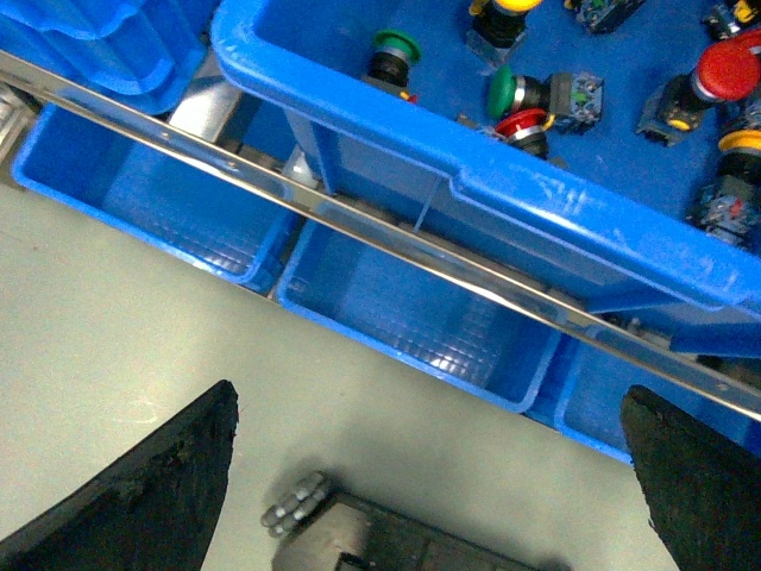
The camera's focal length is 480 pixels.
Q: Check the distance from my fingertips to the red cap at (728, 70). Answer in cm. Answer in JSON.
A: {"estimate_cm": 33}
